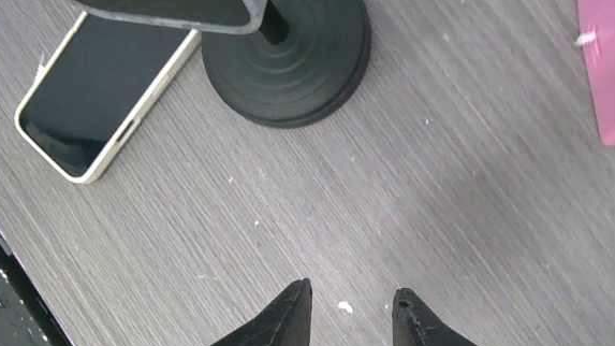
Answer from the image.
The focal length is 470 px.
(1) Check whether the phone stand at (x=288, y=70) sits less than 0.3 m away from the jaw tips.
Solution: yes
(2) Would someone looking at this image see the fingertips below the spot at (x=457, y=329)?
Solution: no
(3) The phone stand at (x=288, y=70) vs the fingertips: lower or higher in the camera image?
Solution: higher
